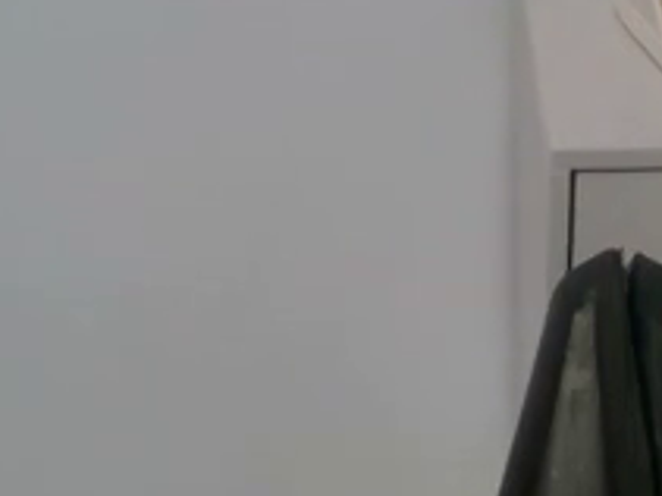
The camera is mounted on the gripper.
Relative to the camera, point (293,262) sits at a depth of 26.2 inches.
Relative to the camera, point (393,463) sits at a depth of 29.4 inches.
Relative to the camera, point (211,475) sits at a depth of 30.1 inches.
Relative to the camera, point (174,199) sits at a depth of 25.6 inches.
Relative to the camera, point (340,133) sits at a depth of 24.4 inches.
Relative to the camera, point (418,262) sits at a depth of 25.9 inches.
